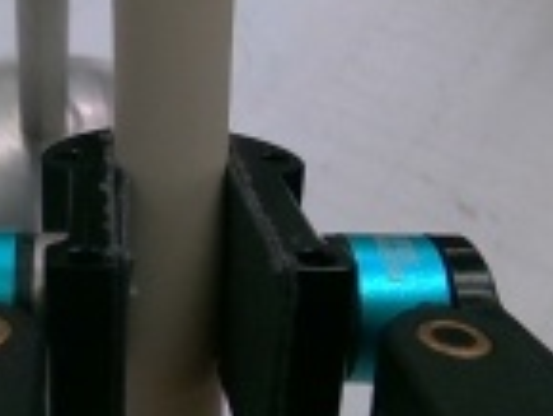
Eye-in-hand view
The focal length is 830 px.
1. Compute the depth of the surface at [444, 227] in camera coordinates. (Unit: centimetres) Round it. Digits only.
34
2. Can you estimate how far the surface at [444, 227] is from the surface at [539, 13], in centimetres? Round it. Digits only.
19
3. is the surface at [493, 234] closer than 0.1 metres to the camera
No
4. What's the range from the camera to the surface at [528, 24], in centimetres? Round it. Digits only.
46
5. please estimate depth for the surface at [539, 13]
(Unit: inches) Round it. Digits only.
19
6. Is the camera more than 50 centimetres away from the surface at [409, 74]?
No
